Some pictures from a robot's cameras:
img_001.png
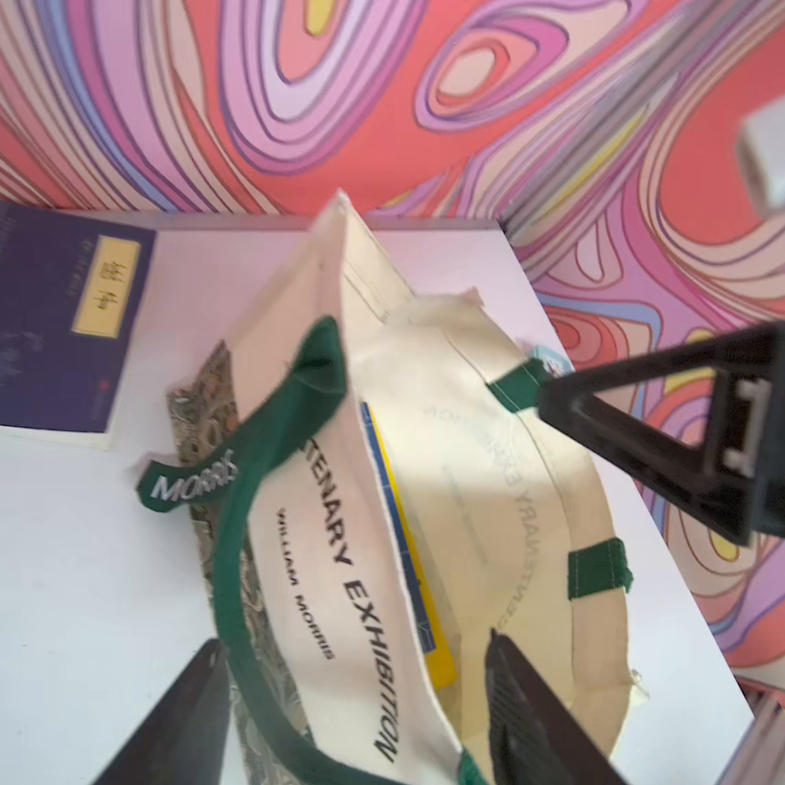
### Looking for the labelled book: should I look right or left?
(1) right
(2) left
2

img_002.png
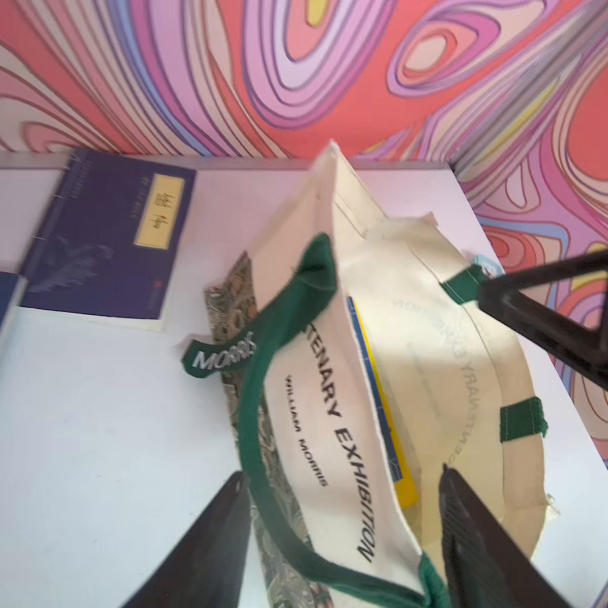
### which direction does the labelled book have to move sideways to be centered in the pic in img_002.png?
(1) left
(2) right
2

